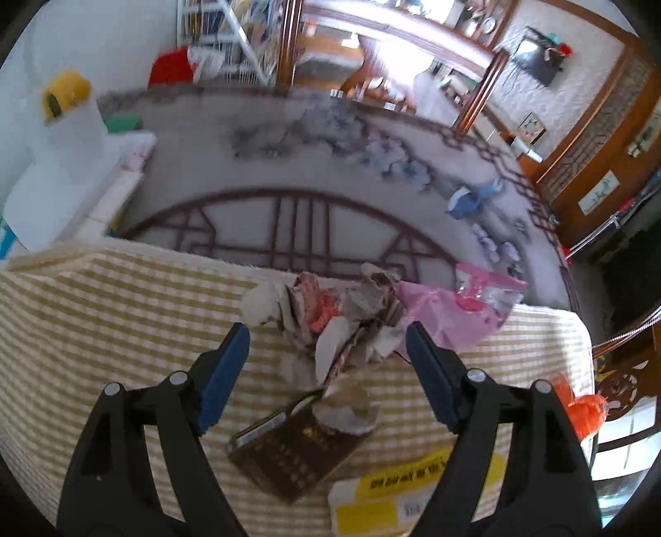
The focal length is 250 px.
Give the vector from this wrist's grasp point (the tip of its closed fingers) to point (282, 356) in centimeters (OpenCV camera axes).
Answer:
(-2.9, 2.7, 2.0)

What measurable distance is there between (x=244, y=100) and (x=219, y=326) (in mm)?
305

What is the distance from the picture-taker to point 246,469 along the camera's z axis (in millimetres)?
98

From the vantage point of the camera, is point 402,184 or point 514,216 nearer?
point 402,184

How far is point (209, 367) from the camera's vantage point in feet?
0.25

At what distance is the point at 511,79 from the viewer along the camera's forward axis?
1871 mm

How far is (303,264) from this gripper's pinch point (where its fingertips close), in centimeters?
7.0

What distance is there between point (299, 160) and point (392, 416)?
24.2 cm

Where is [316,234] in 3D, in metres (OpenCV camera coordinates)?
(-0.010, -0.020, 0.206)

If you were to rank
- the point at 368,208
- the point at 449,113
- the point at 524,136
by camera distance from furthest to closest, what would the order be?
the point at 449,113, the point at 524,136, the point at 368,208

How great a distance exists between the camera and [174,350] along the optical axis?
0.442ft

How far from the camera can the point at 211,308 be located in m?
0.15

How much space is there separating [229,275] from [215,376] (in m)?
0.10

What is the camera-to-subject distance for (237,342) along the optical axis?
0.315 feet

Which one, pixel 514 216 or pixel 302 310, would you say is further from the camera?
pixel 514 216

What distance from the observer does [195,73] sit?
19.77 inches

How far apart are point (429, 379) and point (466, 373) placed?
15mm

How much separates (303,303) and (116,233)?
18.1 cm

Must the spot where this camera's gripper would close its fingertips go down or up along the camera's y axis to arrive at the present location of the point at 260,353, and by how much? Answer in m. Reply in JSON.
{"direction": "down", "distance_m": 0.025}

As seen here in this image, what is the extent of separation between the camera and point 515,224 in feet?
0.96

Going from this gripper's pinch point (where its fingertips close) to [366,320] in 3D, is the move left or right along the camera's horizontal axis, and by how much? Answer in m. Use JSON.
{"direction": "right", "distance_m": 0.019}

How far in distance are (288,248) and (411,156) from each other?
21.2 cm

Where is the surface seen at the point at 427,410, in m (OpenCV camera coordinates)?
(0.072, 0.110, 0.151)

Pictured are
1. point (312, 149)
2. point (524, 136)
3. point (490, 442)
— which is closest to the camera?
point (490, 442)

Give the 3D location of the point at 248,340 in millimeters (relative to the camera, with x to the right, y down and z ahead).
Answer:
(-36, 36, 106)

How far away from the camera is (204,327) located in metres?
0.15
